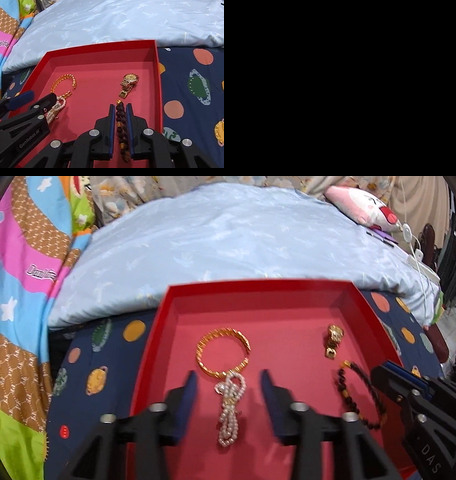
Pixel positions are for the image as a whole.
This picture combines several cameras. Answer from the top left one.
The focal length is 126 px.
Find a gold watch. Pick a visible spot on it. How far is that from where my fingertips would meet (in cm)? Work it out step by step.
Where the fingertips would meet: pixel (121, 112), depth ≈ 12.9 cm
Gold watch: pixel (128, 84), depth ≈ 19.1 cm
Forward = object depth − fingertip depth = 19.1 − 12.9 = 6.2 cm
Right of the fingertips ≈ 1.2 cm
Down from the fingertips ≈ -2.6 cm
Distance = √(forward² + right² + down²) = √(6.2² + 1.2² + (-2.6)²) = 6.8 cm
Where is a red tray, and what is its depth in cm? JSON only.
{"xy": [99, 46], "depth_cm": 22.7}
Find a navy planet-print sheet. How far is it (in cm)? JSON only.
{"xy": [210, 99], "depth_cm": 15.9}
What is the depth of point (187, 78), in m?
0.193
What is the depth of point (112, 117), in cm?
9.9
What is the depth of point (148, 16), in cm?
31.0
